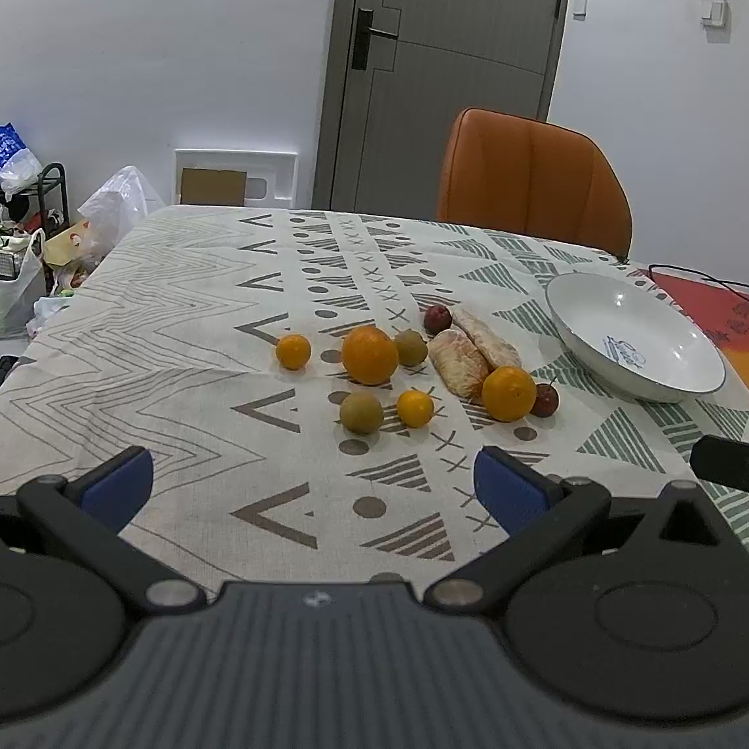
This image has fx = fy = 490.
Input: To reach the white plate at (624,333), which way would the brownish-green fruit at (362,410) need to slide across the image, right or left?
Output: right
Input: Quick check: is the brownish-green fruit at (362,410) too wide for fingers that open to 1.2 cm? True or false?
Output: True
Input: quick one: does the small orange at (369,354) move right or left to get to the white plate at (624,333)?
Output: right
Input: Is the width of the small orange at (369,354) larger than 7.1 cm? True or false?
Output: False
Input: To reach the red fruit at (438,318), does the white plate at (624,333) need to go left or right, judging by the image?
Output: left
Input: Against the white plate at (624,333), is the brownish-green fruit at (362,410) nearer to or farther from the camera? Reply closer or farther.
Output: closer
